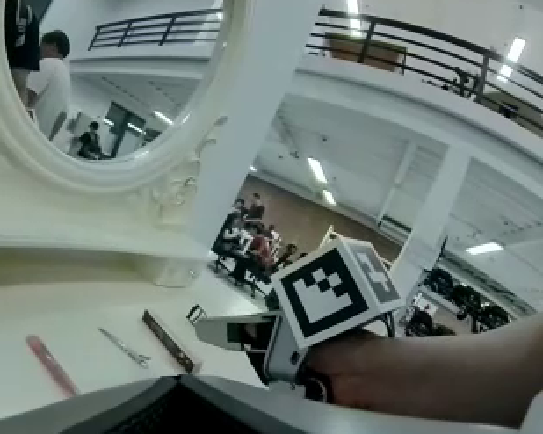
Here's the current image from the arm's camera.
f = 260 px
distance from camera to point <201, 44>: 3678 mm.
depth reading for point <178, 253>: 511 mm.
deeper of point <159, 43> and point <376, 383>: Point <159, 43>.
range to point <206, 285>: 690 mm.
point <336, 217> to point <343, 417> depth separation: 5310 mm.
